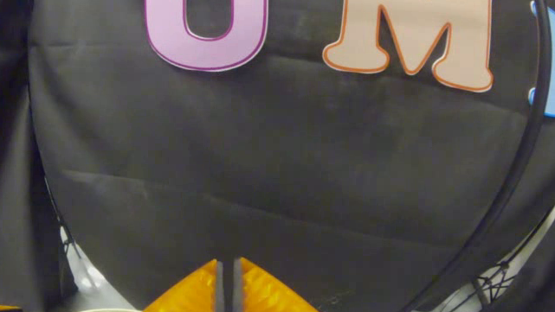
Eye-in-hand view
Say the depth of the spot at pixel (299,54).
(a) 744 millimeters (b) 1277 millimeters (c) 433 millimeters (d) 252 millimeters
(c)
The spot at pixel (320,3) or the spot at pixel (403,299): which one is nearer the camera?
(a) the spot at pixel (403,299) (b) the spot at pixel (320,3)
(b)
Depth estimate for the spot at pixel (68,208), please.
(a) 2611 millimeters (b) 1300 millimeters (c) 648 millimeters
(c)
